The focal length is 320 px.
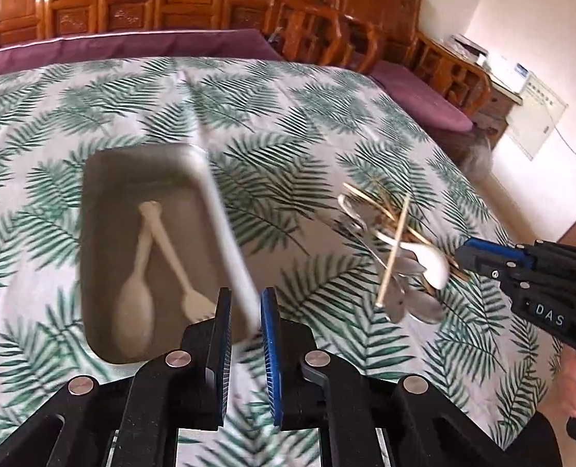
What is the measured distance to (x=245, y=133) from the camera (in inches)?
16.78

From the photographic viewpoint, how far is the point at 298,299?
0.936ft

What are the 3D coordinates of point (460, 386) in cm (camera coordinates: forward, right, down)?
(27.0, 18.5, 15.9)

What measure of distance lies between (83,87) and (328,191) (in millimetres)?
427

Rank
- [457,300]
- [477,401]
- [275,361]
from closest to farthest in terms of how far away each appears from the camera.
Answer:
1. [275,361]
2. [477,401]
3. [457,300]

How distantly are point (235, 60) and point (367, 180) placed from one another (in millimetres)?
397

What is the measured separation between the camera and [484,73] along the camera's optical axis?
103.5cm

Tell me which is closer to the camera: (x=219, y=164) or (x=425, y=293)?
(x=425, y=293)

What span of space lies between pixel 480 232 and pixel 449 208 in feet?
0.23

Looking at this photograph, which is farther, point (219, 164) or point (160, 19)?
point (160, 19)

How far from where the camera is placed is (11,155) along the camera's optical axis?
0.913 feet

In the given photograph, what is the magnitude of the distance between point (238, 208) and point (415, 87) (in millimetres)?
1134

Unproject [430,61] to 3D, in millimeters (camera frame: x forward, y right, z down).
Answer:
(1295, 737, -832)

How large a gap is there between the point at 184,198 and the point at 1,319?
22.0 centimetres

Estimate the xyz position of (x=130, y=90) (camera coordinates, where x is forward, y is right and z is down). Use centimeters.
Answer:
(42.6, -24.7, -22.9)

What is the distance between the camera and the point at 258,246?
0.31m

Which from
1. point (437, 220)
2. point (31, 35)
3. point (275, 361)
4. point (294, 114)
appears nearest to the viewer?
point (275, 361)

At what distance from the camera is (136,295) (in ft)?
0.78

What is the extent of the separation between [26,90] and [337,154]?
0.54 metres

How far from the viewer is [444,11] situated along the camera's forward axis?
1.35m

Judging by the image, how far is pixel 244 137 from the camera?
1.370 ft

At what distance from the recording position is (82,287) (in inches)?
7.22

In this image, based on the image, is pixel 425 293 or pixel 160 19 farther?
pixel 160 19
